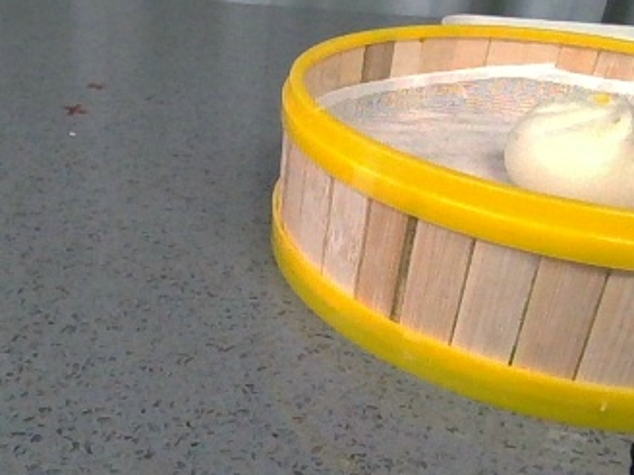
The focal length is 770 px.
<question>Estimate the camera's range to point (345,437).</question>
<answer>It's 8.5 inches away.</answer>
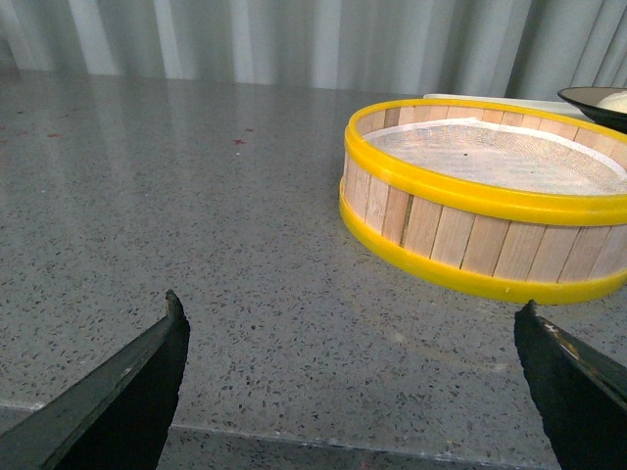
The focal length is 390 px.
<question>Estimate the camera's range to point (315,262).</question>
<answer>It's 9.9 inches away.</answer>
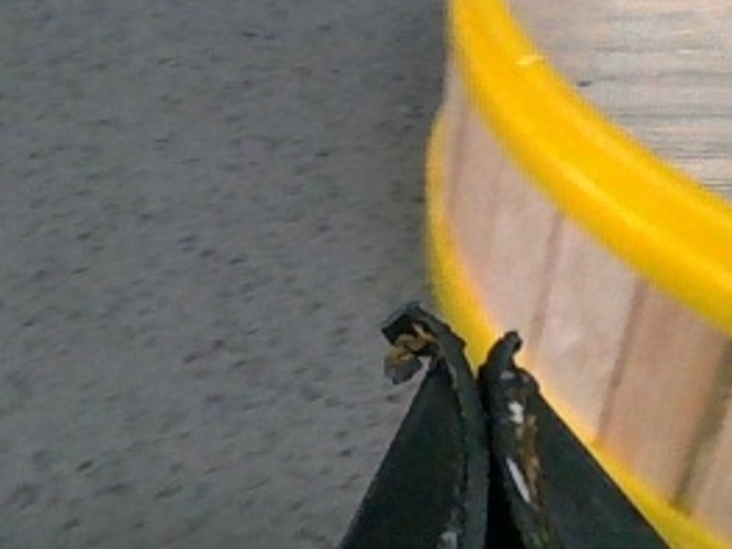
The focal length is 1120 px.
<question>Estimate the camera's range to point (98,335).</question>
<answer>It's 8.5 inches away.</answer>
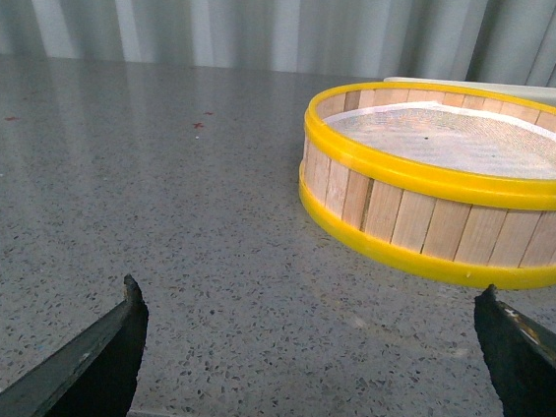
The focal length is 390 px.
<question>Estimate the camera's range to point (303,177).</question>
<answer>It's 11.6 inches away.</answer>
